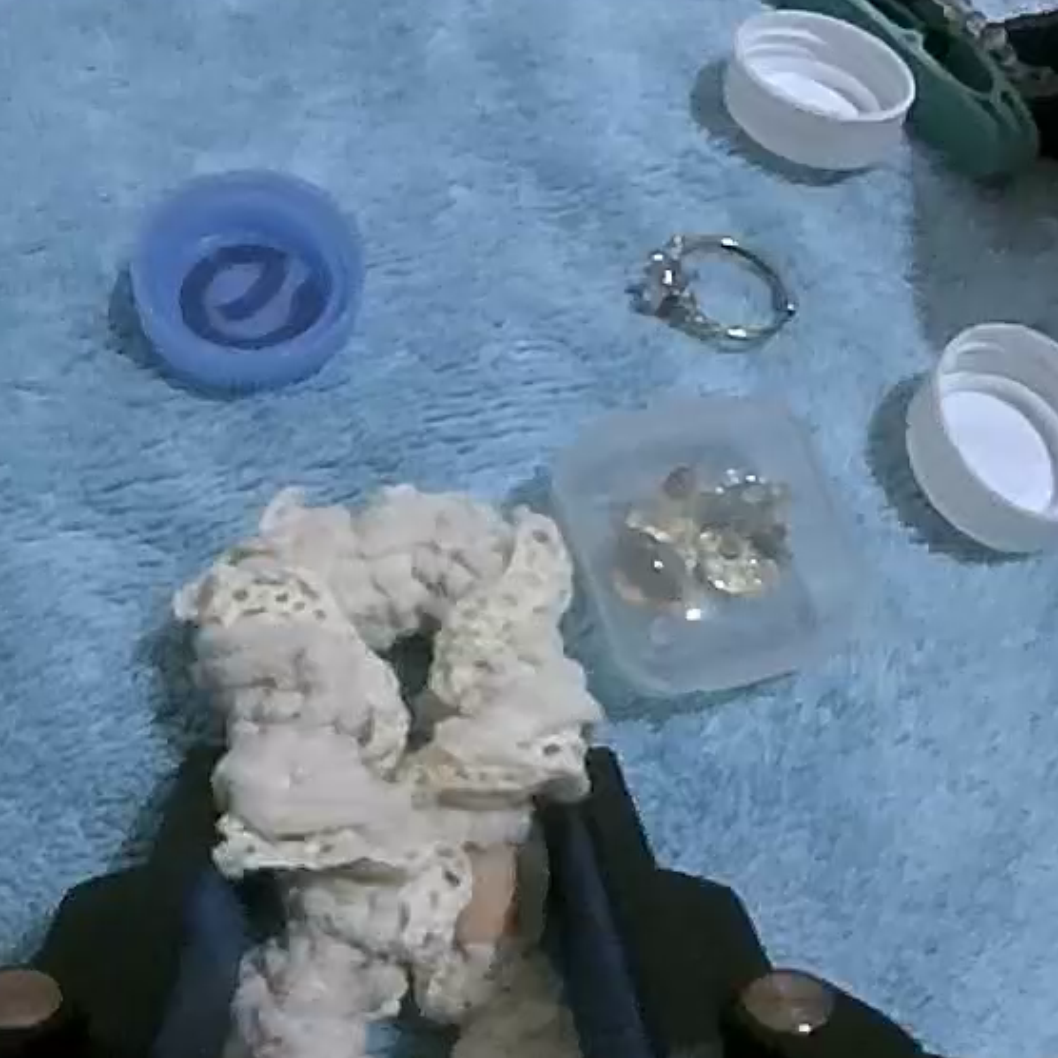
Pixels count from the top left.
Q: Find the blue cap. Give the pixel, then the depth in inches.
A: [246, 301], 6.3 in
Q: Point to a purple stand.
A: not in frame
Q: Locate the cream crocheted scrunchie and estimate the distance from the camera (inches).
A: [379, 691], 4.5 in
